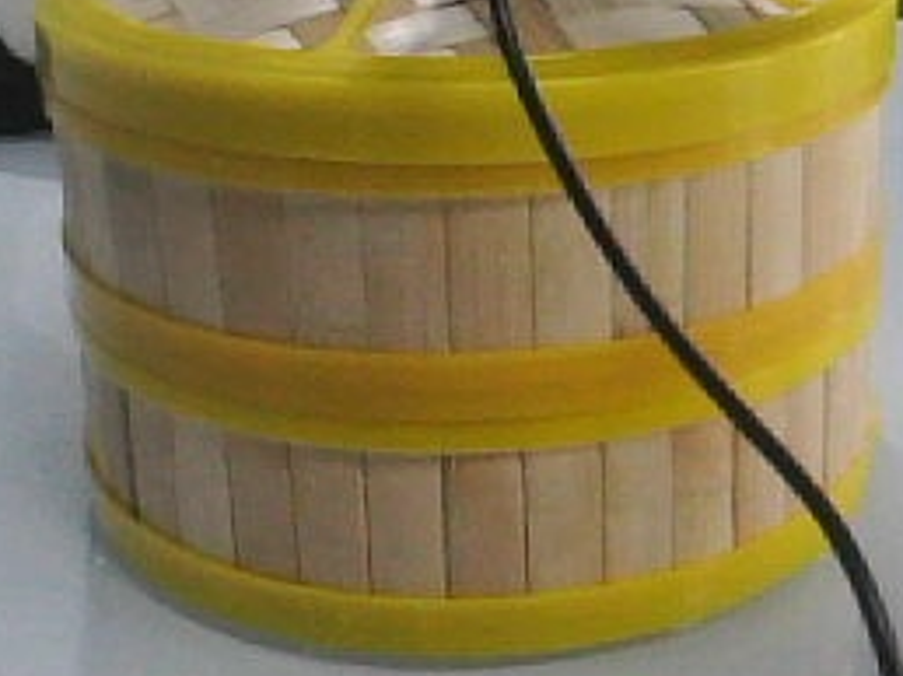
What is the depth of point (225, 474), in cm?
39.8
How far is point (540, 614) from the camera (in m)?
0.396
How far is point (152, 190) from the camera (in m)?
0.380
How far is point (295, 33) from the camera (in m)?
0.376
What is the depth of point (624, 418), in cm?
38.5
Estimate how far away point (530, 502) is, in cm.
38.7
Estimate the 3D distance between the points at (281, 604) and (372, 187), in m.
0.106
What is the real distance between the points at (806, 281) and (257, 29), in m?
0.138
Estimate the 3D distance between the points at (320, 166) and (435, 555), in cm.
9.3
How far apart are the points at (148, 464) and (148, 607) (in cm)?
3.8
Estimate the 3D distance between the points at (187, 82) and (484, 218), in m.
0.069
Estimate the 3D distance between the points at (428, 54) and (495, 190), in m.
0.034
